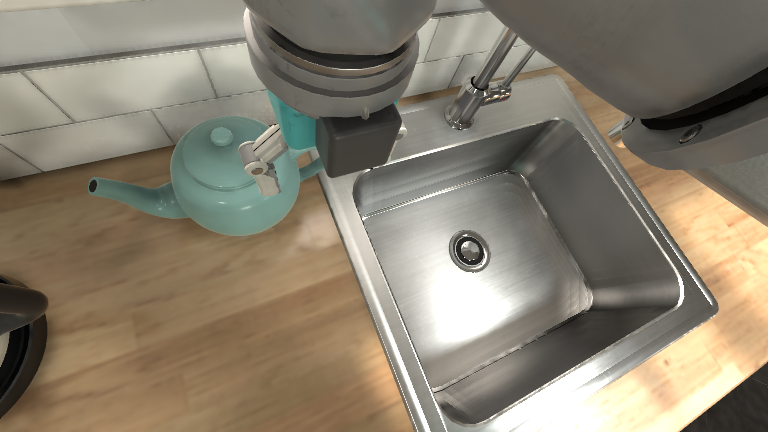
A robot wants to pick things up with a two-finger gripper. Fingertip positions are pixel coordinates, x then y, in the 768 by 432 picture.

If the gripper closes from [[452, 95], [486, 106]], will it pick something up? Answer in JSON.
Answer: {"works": true}

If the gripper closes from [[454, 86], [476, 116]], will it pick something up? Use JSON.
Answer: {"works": true}

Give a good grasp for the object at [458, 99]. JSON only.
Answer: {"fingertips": [[450, 100], [489, 104]]}

